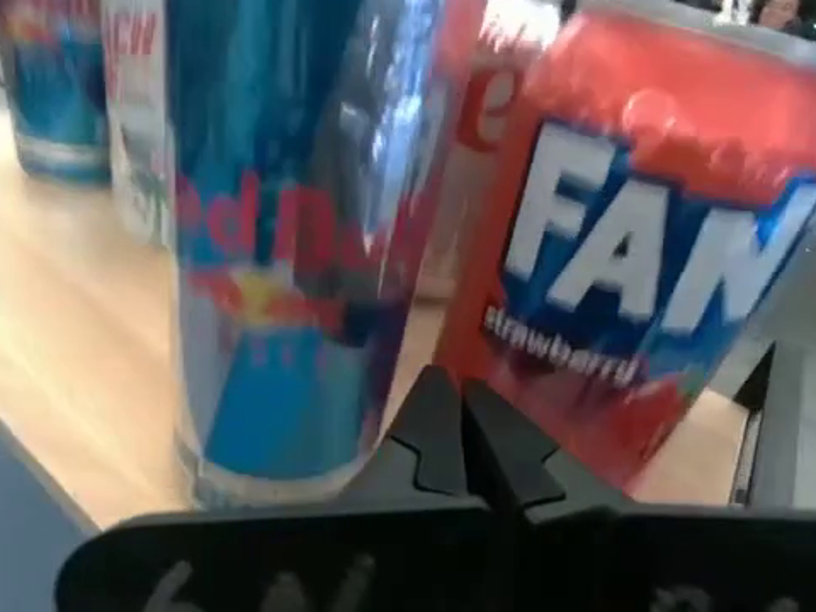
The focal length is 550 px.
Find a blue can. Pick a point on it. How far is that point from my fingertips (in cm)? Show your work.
Where the fingertips would meet: at (463, 403), depth ≈ 10.9 cm
Blue can: at (305, 111), depth ≈ 8.2 cm
Forward = object depth − fingertip depth = 8.2 − 10.9 = -2.7 cm
Right of the fingertips ≈ -2.6 cm
Down from the fingertips ≈ -4.8 cm
Straight-line distance = √(forward² + right² + down²) = √((-2.7)² + (-2.6)² + (-4.8)²) = 6.1 cm
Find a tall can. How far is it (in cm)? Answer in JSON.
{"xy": [685, 119], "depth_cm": 9.7}
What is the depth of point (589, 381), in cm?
12.0
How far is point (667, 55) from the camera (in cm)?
10.2
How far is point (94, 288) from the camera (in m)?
0.209
